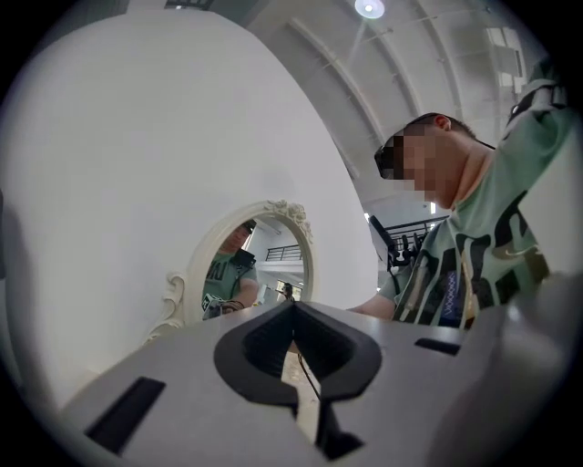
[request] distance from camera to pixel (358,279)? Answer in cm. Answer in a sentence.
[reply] Pixel (358,279) lies at roughly 111 cm from the camera.
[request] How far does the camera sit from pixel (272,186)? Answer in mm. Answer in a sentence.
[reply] Along the camera's viewing axis, pixel (272,186) is 580 mm out.
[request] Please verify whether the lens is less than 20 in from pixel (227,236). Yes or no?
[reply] Yes.
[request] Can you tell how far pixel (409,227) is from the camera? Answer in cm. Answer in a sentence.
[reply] Pixel (409,227) sits 355 cm from the camera.
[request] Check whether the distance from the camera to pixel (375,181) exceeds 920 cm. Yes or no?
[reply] No.
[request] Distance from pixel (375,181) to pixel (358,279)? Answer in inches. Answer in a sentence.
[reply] A string stretched from pixel (358,279) to pixel (375,181) would measure 205 in.
